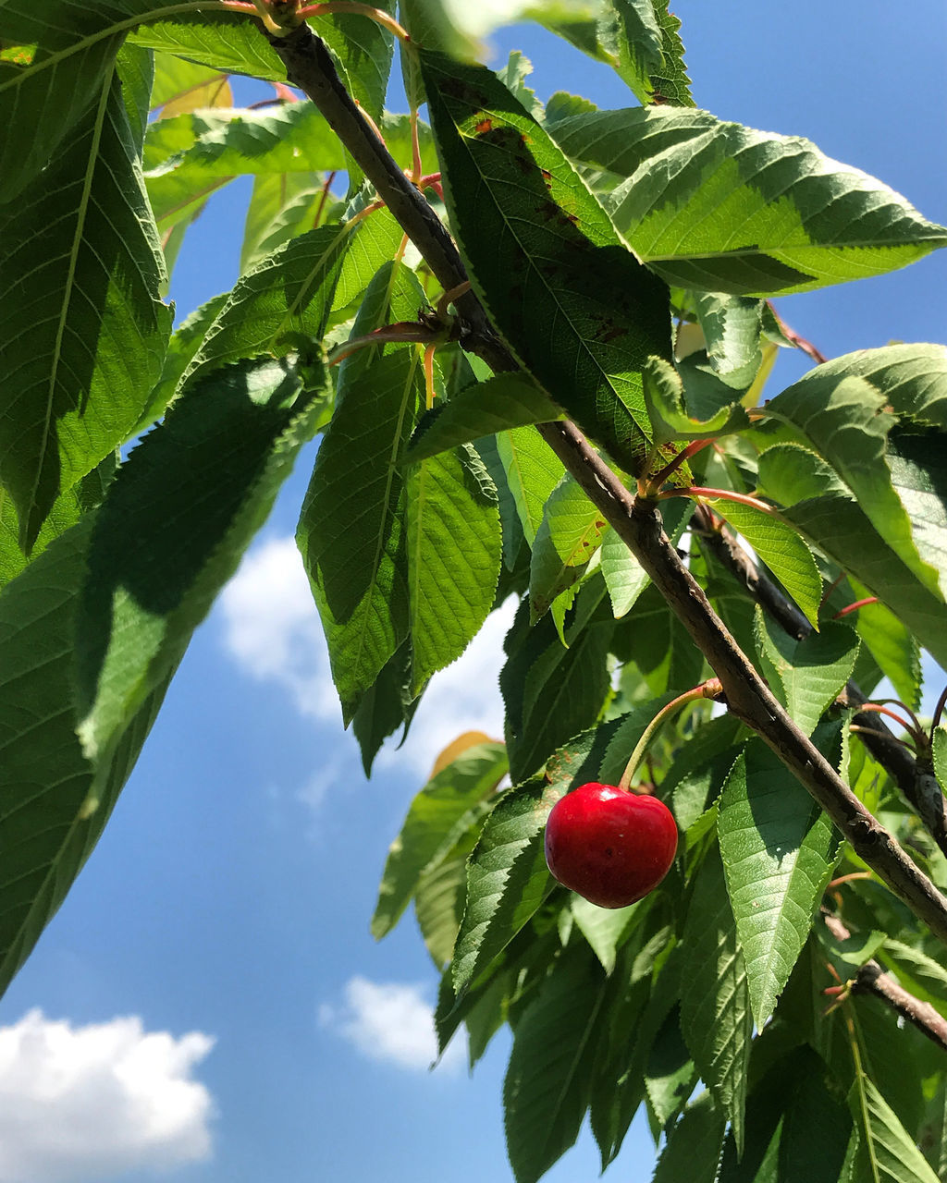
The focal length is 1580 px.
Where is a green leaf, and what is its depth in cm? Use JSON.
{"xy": [362, 498], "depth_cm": 29.0}
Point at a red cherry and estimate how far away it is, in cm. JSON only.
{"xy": [609, 844], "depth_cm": 30.6}
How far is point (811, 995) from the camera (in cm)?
39.7
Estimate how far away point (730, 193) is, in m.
0.252
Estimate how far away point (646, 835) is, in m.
0.311
